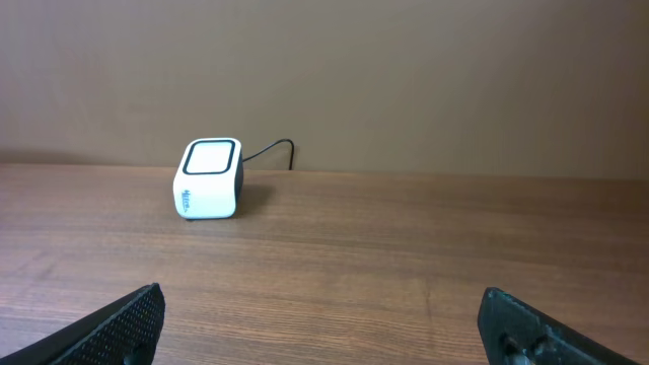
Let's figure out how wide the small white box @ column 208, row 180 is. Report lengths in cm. 9.6
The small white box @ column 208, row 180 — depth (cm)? 47.2
